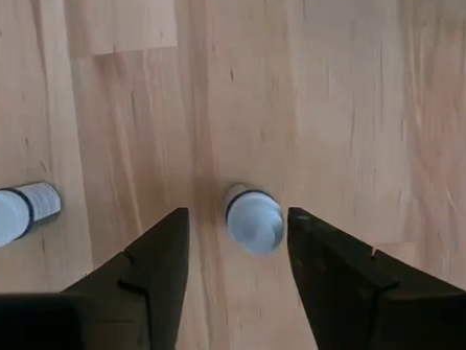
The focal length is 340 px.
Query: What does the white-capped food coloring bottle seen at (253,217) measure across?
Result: 1.8 cm
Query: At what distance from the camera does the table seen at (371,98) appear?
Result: 13.5 cm
